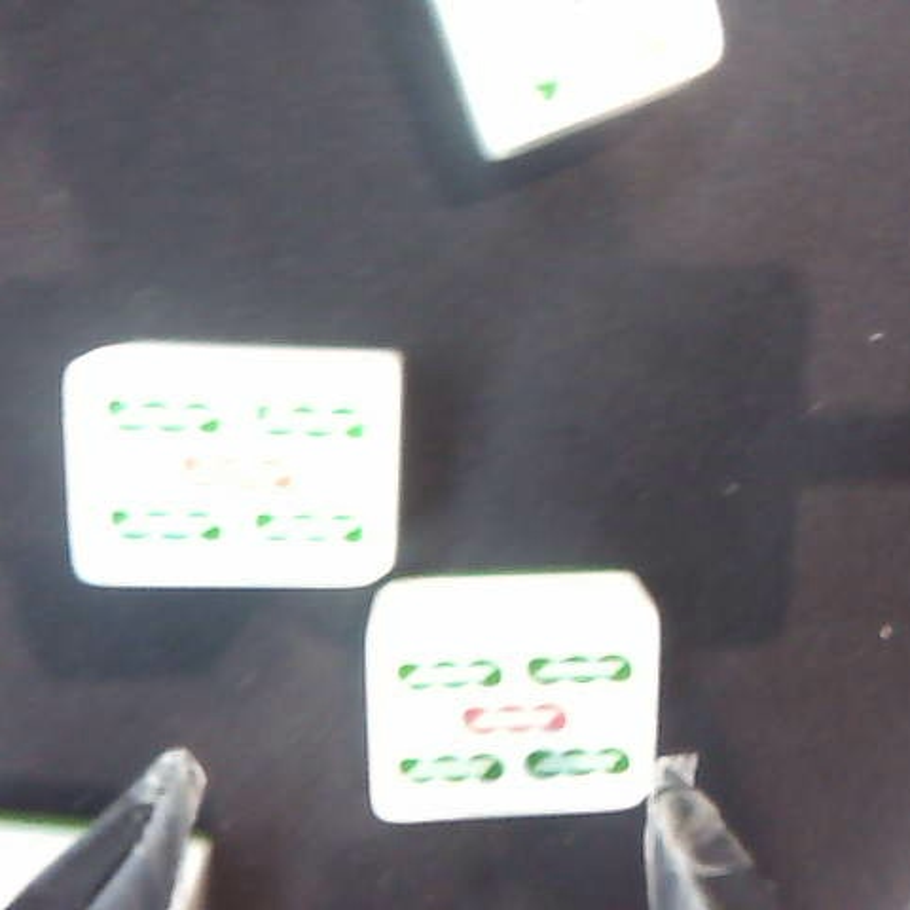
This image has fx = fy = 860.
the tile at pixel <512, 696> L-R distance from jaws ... right 11 millimeters
